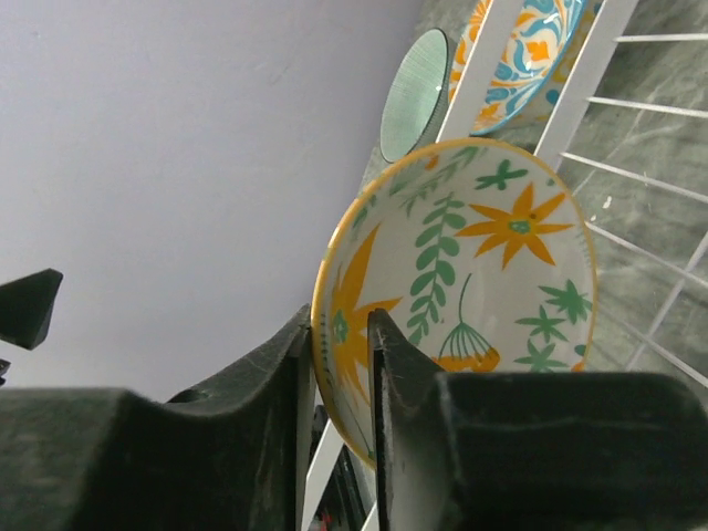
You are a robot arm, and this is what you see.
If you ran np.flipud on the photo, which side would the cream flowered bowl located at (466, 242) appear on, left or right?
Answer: right
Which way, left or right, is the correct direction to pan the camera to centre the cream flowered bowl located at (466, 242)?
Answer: right
